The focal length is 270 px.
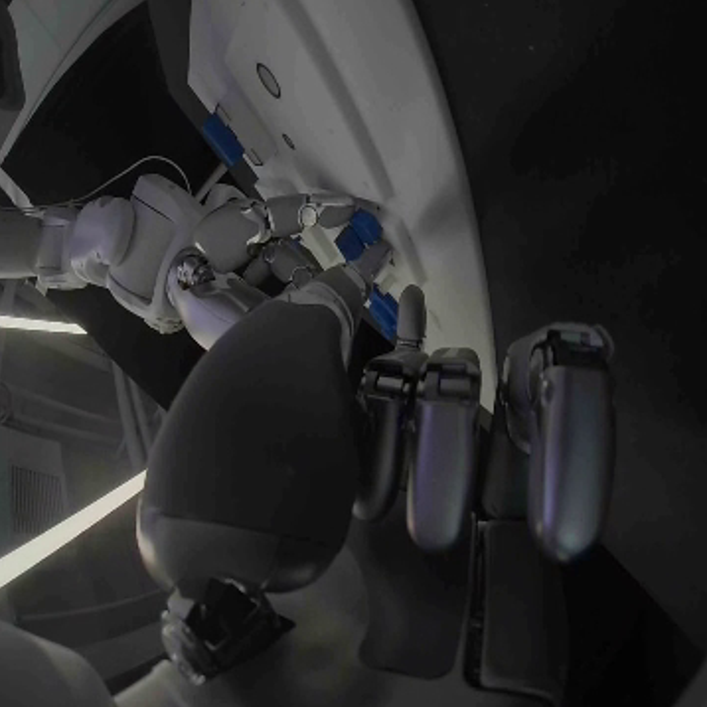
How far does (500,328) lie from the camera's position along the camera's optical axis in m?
0.169

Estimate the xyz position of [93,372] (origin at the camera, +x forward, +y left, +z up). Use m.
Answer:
(1.767, 2.382, -0.198)

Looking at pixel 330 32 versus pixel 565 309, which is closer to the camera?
pixel 330 32

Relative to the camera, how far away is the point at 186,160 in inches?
37.02

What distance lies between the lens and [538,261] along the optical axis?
103 millimetres

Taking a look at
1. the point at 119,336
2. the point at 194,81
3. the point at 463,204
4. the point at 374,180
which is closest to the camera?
the point at 463,204

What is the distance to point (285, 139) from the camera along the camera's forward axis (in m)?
0.174

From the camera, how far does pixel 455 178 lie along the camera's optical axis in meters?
0.100

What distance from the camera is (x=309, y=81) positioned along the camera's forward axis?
4.04 inches

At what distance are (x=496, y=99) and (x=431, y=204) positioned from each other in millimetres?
60

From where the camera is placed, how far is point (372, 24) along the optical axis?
6.6 cm

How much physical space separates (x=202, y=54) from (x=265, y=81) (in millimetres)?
135

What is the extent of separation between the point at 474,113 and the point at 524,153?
0.021 metres

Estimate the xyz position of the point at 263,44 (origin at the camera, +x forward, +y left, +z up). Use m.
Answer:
(0.098, 0.046, 0.130)

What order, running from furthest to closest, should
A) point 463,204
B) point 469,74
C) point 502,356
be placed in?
point 502,356 > point 463,204 > point 469,74

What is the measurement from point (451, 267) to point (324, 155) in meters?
0.097

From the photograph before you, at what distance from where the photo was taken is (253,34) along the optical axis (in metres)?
0.096

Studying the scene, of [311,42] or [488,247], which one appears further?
[488,247]

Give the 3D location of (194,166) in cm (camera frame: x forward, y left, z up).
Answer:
(100.3, 74.8, 70.0)

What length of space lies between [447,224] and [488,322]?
0.069 m

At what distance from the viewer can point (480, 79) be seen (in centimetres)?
6.5

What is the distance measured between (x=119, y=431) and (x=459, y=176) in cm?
258.2

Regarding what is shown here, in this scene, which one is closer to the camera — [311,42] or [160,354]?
[311,42]
